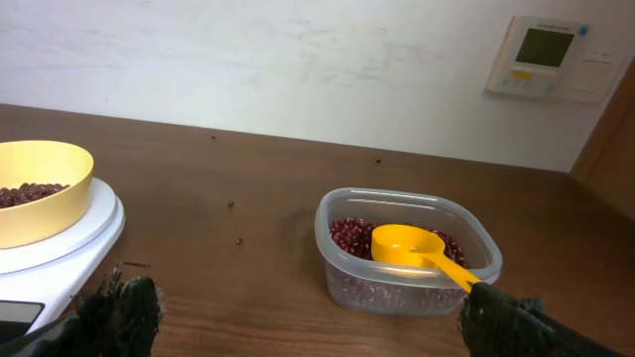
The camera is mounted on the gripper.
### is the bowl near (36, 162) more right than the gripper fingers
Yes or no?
no

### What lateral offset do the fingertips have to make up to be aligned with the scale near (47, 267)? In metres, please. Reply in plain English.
The off-center distance of the scale near (47, 267) from the gripper centerline is 0.222 metres left.

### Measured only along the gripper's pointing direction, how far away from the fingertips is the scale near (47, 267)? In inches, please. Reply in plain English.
Projected onto the approach axis, the distance from the fingertips to the scale near (47, 267) comes to 5.4 inches.

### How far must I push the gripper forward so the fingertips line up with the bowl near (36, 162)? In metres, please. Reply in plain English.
The approach-axis offset between the TCP and the bowl near (36, 162) is 0.221 metres.

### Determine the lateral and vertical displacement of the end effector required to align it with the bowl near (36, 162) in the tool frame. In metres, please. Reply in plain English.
The alignment correction needed for the bowl near (36, 162) in the end effector's frame is 0.279 metres left and 0.046 metres down.

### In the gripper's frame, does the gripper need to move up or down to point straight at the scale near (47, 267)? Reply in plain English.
For pointing at the scale near (47, 267), the required vertical shift in the end effector's frame is down.

